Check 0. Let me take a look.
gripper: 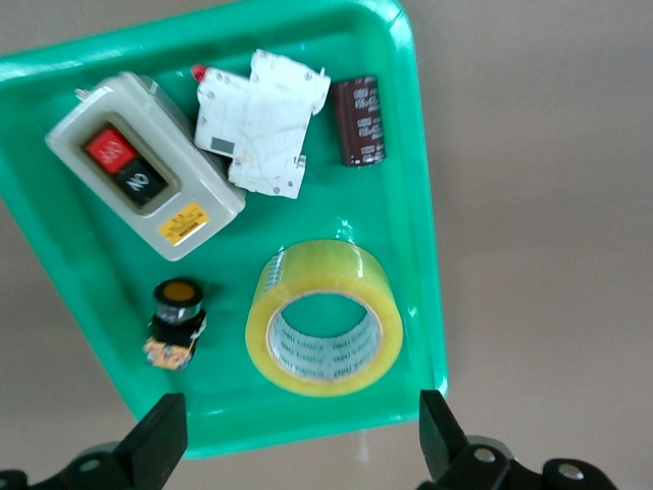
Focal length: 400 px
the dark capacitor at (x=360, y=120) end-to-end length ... 5 centimetres
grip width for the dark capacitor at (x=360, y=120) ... 3 centimetres
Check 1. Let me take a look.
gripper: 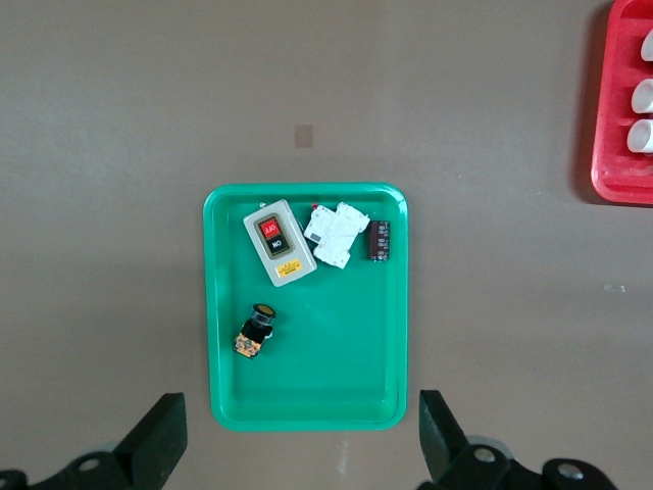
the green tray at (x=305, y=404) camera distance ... 56 centimetres
